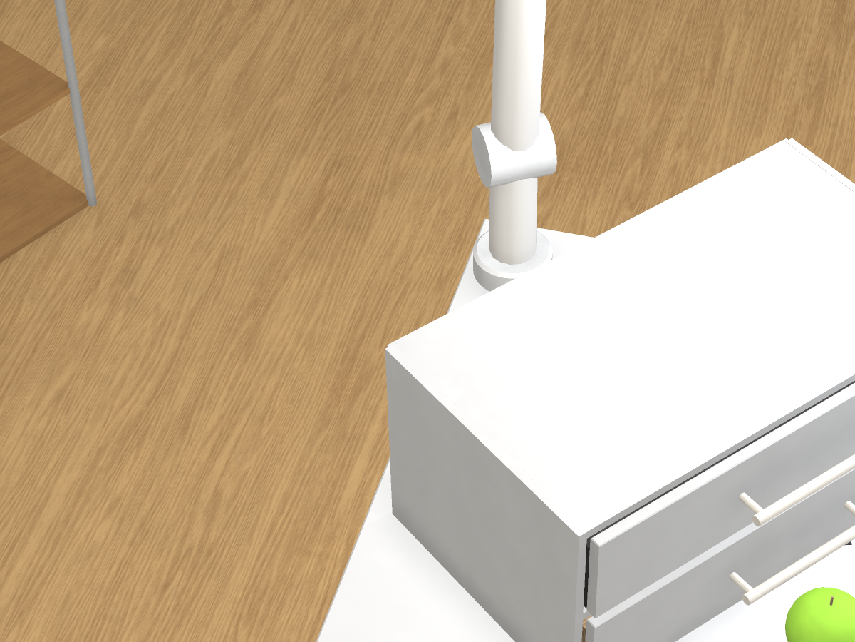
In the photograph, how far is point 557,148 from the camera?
384.3 cm

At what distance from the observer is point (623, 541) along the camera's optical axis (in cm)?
192.2

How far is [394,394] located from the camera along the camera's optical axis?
6.867 ft

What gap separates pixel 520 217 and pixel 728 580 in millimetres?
506

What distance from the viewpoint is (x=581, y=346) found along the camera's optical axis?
2.06 m

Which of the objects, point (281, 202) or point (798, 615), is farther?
point (281, 202)

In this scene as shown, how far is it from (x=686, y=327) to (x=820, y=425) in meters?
0.16

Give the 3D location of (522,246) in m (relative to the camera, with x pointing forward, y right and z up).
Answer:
(2.423, 0.104, 0.082)

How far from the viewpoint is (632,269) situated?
2.14 m

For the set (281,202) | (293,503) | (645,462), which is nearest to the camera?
(645,462)

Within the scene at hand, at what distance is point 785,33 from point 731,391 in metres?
2.17

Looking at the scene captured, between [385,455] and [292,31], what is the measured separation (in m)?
1.09

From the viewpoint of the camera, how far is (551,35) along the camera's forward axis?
13.384 ft

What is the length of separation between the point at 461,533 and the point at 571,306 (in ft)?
0.79

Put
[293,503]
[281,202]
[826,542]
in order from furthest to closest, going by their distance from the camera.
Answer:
1. [281,202]
2. [293,503]
3. [826,542]

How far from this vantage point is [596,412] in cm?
200.1

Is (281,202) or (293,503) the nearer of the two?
(293,503)

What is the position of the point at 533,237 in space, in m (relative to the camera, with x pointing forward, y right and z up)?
(2.429, 0.116, 0.091)

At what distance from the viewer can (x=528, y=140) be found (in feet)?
7.61

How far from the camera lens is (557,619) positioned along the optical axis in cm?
200.4

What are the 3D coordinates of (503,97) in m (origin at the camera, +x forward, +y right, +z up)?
(2.276, 0.078, 0.230)

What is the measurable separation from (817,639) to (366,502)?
1307 millimetres

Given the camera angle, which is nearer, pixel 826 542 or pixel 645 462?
pixel 645 462
